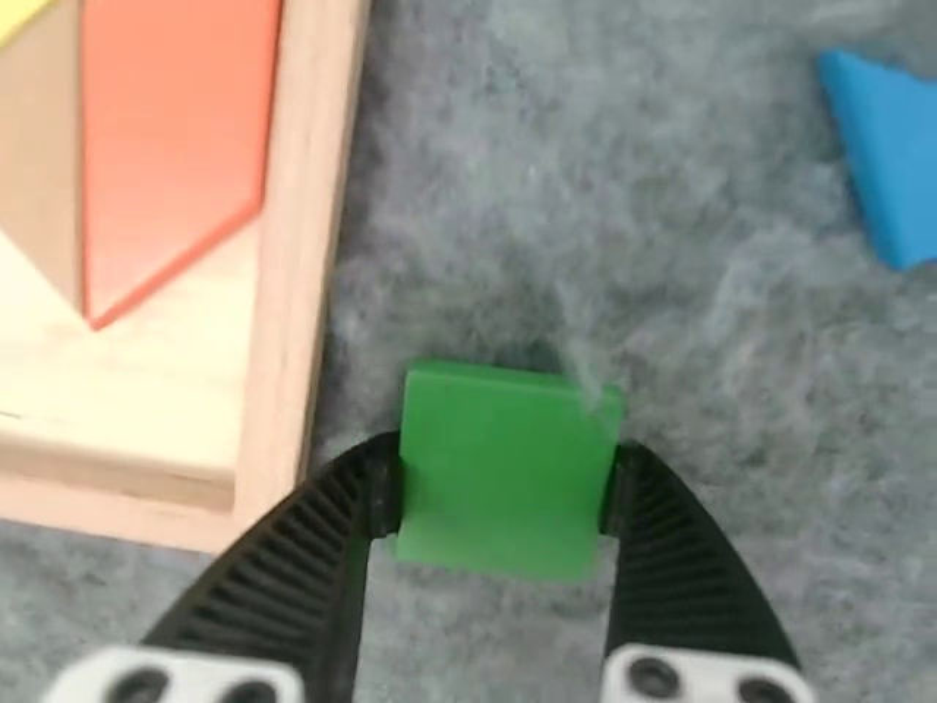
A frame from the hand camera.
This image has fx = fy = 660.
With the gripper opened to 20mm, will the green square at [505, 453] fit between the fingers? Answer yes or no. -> no
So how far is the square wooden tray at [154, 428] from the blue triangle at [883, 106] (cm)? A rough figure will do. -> 13
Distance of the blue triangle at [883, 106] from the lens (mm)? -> 96
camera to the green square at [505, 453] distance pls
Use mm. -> 114
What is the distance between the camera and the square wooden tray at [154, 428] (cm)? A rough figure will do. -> 12
